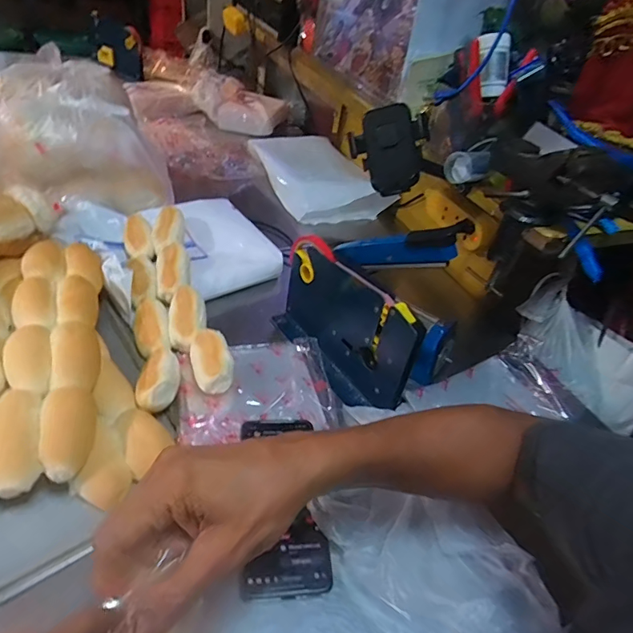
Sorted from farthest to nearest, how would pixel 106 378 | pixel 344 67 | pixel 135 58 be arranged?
pixel 135 58, pixel 344 67, pixel 106 378

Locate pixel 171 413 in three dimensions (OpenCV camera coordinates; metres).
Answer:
(-0.159, 0.106, 0.498)

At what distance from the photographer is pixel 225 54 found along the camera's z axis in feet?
5.08

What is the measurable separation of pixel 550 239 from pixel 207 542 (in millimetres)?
479

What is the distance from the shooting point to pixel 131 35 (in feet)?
4.14

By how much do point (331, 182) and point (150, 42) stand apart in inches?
80.18

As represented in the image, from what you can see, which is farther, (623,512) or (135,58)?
(135,58)

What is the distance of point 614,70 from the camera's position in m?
0.58

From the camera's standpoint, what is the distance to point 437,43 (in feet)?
2.32

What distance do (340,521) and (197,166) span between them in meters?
0.78

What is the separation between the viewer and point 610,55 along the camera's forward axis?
1.853 ft

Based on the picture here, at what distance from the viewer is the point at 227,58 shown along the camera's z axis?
61.19 inches

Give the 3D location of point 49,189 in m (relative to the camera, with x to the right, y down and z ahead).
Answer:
(-0.380, -0.181, 0.639)

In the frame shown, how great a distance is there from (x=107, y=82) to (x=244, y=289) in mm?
467

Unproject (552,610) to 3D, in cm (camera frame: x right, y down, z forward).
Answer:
(19.3, 24.0, 37.9)

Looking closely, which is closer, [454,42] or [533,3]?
[533,3]

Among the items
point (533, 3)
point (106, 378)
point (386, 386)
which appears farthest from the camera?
point (533, 3)

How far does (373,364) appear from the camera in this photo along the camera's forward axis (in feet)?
1.78

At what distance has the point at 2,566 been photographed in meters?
0.37

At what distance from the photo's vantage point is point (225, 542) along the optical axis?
0.25 m

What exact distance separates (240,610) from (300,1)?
111.1cm

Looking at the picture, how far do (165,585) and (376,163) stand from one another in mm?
507

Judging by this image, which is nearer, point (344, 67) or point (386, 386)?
point (386, 386)
